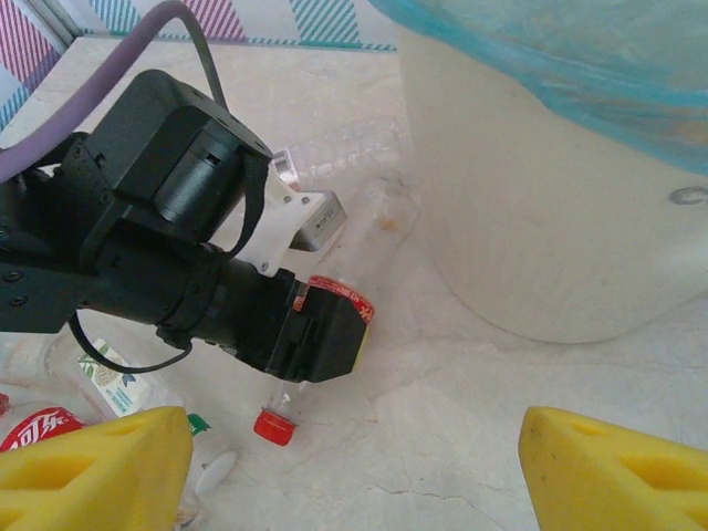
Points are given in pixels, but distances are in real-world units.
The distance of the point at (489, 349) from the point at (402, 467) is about 11.7 centimetres.
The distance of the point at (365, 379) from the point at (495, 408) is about 10.5 centimetres.
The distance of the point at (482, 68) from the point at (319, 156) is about 34.8 centimetres.
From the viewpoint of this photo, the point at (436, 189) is 24.7 centimetres away.
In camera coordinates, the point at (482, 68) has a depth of 13.3 centimetres.
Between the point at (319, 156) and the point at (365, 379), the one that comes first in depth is the point at (365, 379).
